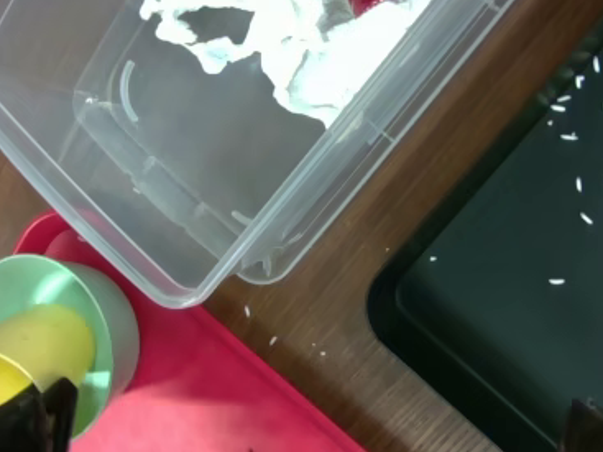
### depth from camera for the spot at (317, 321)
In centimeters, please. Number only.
31.4

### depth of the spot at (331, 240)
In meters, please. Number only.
0.309

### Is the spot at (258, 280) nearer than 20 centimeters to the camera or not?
No.

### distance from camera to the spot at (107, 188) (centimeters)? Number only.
32.2

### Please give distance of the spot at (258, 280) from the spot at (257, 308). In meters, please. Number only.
0.020

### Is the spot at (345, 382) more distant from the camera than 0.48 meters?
No.

